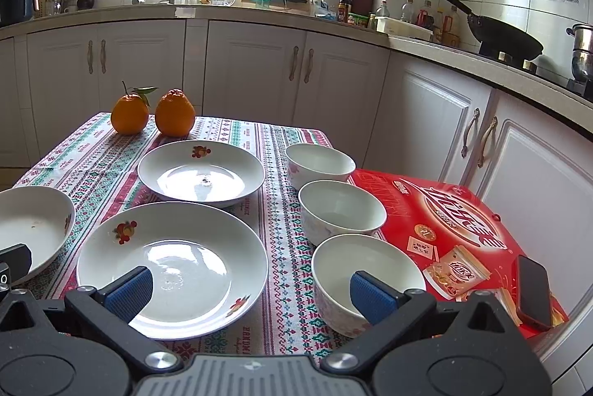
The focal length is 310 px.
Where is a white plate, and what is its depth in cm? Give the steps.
Position in the image: (211, 172)
Endpoints: (139, 162), (263, 181)
Size in pixels = √((263 − 139)² + (181 − 162)²) = 125 px
Actual size ≈ 18.0 cm
Distance from the camera = focal length × actual size ÷ size in pixels = 310 × 18.0 ÷ 125 = 44.6 cm
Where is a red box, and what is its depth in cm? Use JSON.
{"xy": [433, 219], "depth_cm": 46.2}
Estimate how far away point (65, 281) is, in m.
0.263
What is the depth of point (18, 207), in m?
0.320
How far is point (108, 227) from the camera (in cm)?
30.0
